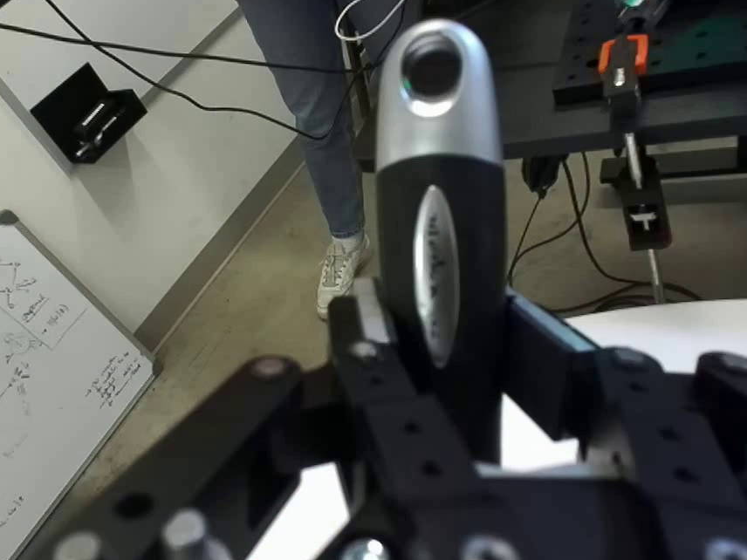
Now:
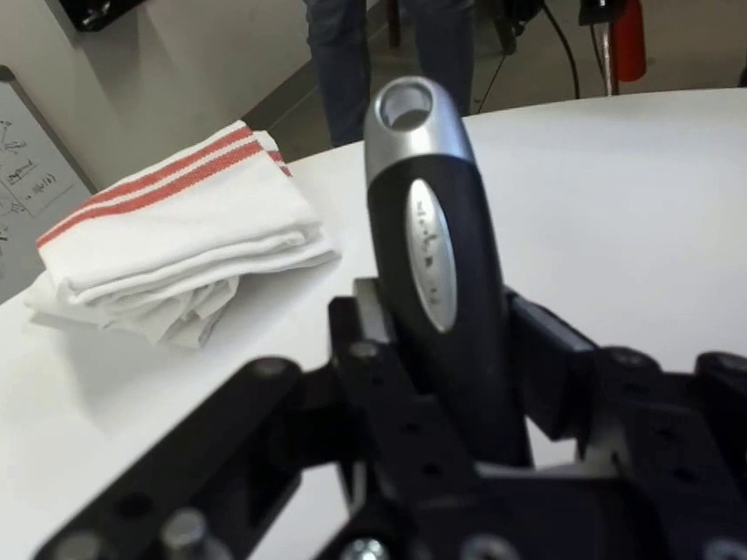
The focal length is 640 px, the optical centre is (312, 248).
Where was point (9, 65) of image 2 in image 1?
[11, 209]
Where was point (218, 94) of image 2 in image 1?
[209, 196]
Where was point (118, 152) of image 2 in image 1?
[122, 268]
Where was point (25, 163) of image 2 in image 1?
[38, 299]
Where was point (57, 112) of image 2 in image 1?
[61, 243]
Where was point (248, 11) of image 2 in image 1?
[226, 112]
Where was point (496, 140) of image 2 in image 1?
hidden
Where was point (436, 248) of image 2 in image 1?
moved
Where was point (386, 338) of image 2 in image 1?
on the gripper
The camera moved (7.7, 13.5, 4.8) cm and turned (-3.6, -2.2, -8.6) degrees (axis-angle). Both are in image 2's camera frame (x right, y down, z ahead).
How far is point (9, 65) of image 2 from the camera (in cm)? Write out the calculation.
Same point in image 1: (11, 209)
Lens distortion: small
With the camera's turn undone = (11, 209) rotated by (3.6, 2.2, 8.6) degrees = (50, 127)
Shift in y = 127 − 65 = 62 px
Pixels from centre = 127 − 248 = -121 px
Depth = (focal length × move down − pixels from centre × move ahead) ÷ shift = (640 × 13.5 − (-121) × 4.8) ÷ 62 = (8640 − (-580.8)) ÷ 62 = 9220.8 ÷ 62 = 148.7 cm
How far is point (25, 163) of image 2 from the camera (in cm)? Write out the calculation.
Same point in image 1: (38, 299)
Lens distortion: small
With the camera's turn undone = (38, 299) rotated by (3.6, 2.2, 8.6) degrees = (65, 219)
Shift in y = 219 − 163 = 56 px
Pixels from centre = 219 − 248 = -29 px
Depth = (focal length × move down − pixels from centre × move ahead) ÷ shift = (640 × 13.5 − (-29) × 4.8) ÷ 56 = (8640 − (-139.2)) ÷ 56 = 8779.2 ÷ 56 = 156.8 cm
